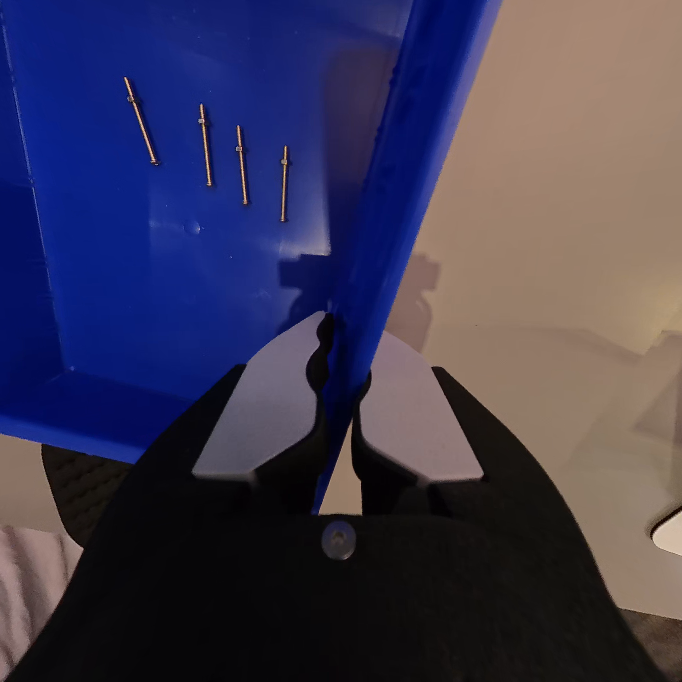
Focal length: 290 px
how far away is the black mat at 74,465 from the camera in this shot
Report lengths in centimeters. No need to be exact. 24 cm from the camera.
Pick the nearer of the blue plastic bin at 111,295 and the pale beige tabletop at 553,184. the pale beige tabletop
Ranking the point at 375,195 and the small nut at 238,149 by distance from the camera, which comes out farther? The small nut at 238,149 is the more distant one.
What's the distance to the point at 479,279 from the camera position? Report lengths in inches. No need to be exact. That's 7 in.
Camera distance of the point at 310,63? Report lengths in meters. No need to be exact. Looks like 0.14 m.
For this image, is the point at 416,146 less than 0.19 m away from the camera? Yep
